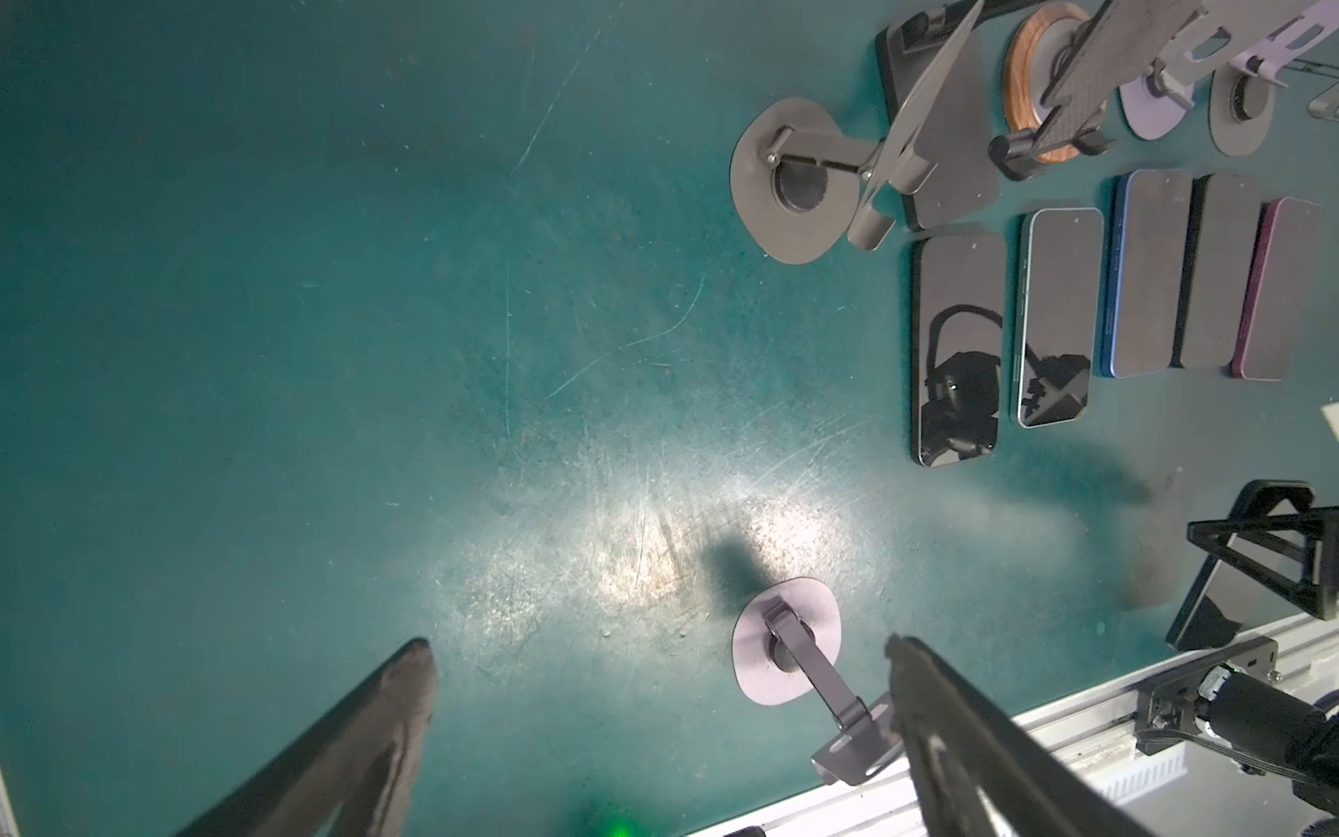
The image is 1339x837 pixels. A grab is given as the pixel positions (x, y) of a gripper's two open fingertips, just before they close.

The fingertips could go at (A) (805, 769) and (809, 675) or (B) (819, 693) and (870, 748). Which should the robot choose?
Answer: B

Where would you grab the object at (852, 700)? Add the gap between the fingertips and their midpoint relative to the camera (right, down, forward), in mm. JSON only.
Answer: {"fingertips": [[780, 755], [907, 681]], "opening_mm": 84, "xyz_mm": [101, 159, 258]}

